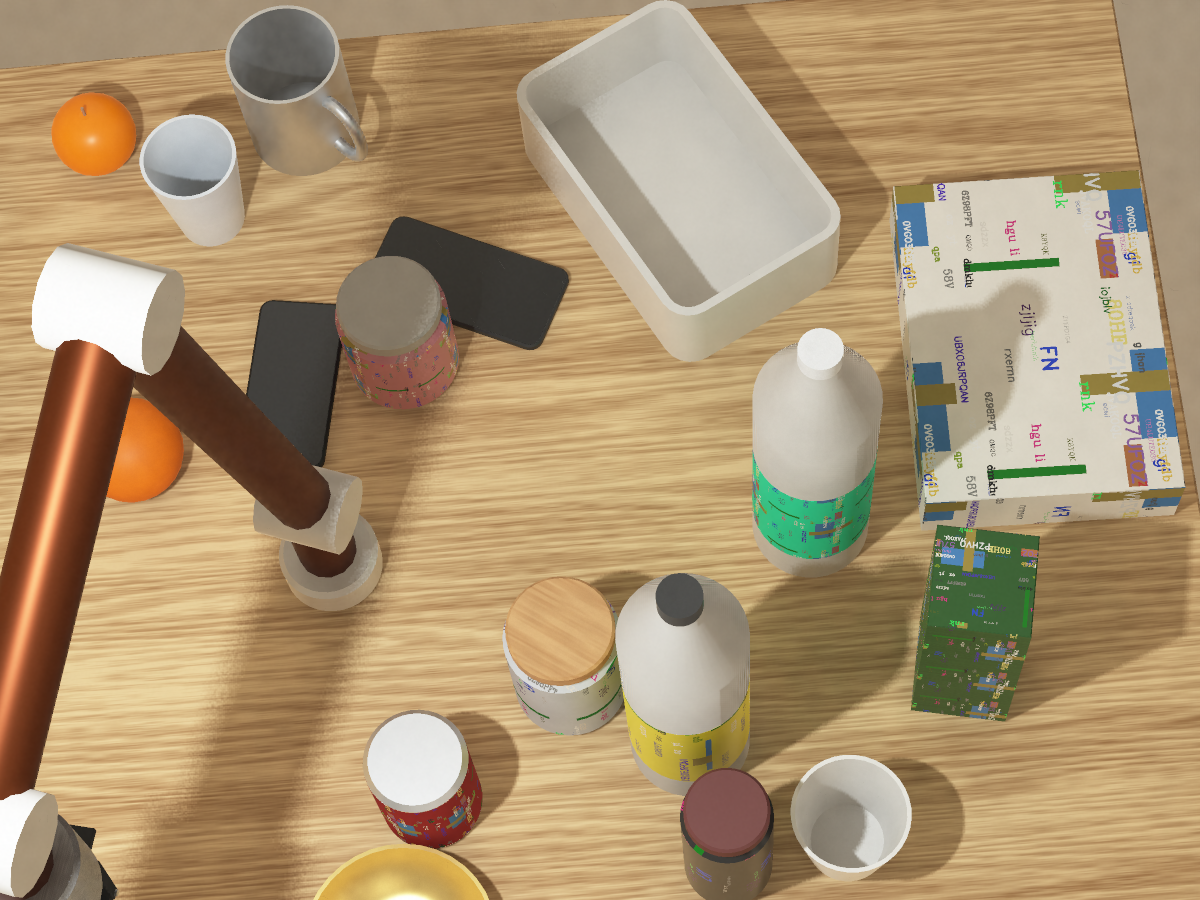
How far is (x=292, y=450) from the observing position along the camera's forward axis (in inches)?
66.83

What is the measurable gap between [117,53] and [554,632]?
134.3 centimetres

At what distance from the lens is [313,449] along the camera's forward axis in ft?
6.517

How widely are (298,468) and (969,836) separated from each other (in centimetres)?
55.5

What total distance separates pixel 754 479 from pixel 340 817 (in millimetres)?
392

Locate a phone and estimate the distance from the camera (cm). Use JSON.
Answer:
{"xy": [297, 372], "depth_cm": 201.3}

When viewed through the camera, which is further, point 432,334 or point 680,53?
point 680,53

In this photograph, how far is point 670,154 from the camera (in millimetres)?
2077

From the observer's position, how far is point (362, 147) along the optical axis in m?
2.025

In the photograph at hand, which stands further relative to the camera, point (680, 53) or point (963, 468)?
point (680, 53)

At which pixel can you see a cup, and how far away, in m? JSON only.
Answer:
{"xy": [850, 816], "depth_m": 1.855}

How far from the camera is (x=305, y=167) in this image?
81.83 inches

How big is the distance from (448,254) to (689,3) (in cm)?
92.6

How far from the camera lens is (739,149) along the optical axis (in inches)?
81.71

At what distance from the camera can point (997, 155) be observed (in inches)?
81.26

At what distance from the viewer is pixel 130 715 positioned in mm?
1919

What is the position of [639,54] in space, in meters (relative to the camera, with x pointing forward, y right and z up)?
(2.083, 0.032, 0.321)

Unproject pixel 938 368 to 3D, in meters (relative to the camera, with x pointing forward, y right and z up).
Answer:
(1.931, 0.255, 0.061)

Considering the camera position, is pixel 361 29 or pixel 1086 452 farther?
pixel 361 29
